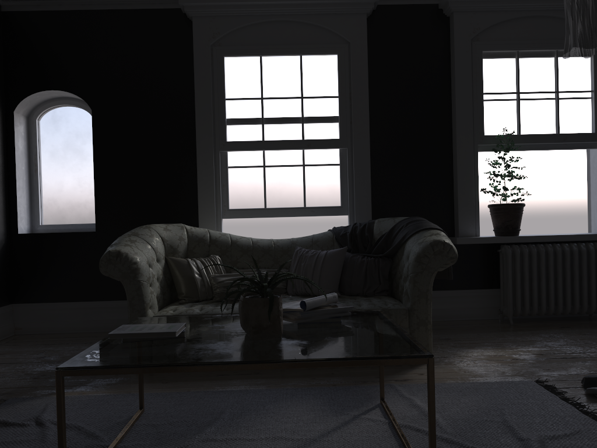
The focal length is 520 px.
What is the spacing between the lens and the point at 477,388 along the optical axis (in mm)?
3306

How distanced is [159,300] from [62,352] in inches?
46.2

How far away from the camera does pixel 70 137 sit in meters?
5.90

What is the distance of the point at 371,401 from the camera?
123 inches

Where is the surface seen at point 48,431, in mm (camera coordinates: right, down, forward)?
(-1336, 1054, 2757)

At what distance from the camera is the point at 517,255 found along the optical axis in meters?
5.32

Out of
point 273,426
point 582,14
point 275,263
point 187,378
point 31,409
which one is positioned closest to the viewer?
point 582,14

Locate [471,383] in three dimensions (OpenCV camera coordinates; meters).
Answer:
(1.14, 0.99, 3.42)

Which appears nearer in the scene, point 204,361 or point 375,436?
point 204,361

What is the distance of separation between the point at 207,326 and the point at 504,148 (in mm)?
4235

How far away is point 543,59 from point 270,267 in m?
3.72

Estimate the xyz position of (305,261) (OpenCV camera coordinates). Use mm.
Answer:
(66, 246, 4669)

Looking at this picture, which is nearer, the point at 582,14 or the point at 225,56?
the point at 582,14

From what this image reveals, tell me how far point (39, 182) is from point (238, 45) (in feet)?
8.97

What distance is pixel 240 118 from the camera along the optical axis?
552 centimetres

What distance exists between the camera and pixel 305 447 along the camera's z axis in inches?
98.3

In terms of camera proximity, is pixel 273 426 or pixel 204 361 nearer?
pixel 204 361

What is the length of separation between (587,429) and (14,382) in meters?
3.70

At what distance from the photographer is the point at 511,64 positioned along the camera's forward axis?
5587 mm

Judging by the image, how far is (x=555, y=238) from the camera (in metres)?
5.41

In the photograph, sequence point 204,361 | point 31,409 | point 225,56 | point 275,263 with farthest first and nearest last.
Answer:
1. point 225,56
2. point 275,263
3. point 31,409
4. point 204,361

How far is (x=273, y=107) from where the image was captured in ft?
18.1

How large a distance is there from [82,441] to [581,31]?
3150mm
